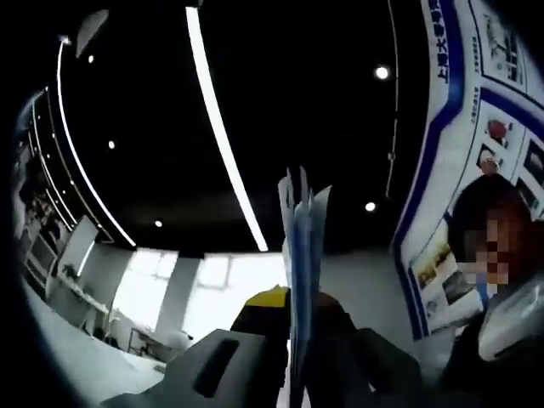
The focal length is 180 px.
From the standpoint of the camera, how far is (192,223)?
296.5 cm

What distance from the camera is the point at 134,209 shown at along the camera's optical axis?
2780 millimetres

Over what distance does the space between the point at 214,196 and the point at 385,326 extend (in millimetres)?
3076

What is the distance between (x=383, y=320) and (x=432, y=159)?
202.8 centimetres

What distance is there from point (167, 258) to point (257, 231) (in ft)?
7.708

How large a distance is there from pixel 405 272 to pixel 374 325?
811 millimetres

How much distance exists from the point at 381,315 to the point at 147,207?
14.250 ft

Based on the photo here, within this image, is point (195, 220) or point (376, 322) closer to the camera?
point (376, 322)

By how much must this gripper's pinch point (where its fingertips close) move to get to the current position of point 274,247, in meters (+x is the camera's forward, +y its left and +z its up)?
(2.960, 0.220, -0.711)

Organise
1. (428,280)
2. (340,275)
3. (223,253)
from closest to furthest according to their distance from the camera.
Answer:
(428,280), (340,275), (223,253)

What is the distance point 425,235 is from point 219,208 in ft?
9.339

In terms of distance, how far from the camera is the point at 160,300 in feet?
7.470

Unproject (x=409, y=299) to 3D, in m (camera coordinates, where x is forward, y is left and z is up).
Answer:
(1.646, -1.560, -1.214)

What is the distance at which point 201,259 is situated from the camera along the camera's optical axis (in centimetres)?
297.4

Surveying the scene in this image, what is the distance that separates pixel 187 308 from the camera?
86.89 inches

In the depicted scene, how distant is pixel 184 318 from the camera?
2.045 meters

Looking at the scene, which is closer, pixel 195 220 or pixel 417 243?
pixel 417 243

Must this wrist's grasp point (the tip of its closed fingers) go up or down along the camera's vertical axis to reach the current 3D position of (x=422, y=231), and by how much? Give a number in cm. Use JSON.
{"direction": "down", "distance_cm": 24.4}

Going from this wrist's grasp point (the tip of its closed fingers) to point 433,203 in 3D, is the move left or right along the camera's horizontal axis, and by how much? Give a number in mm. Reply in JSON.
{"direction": "right", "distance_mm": 1416}

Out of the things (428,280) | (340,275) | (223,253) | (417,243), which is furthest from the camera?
(223,253)

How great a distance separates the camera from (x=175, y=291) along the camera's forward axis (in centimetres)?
243.6

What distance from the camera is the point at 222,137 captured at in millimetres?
1461

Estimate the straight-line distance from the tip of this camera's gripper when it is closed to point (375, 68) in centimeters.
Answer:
203.1

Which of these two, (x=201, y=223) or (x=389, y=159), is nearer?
(x=389, y=159)

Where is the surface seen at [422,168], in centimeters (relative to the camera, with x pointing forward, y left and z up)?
(148.3, -143.8, 37.9)

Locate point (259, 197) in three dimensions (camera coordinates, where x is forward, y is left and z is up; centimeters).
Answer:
(257.6, 39.2, 9.7)

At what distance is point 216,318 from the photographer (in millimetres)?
2107
